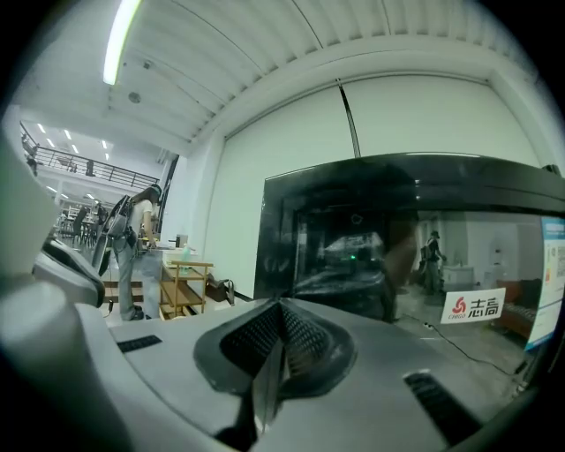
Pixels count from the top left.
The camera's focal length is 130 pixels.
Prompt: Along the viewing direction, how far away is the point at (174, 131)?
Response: 66.6 in.

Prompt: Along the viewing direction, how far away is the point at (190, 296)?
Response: 38.6 in.

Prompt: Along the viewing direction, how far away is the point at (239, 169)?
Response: 54.2 in.

